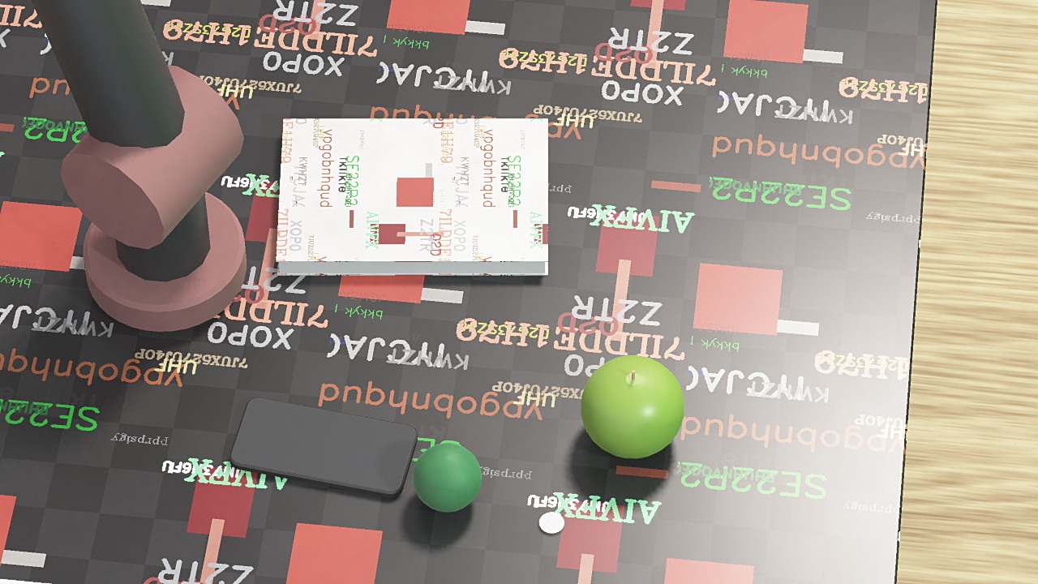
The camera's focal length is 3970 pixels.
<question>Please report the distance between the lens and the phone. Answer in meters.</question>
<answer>3.17 m.</answer>
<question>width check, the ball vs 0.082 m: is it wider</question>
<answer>Nope.</answer>
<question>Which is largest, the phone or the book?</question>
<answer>The book.</answer>
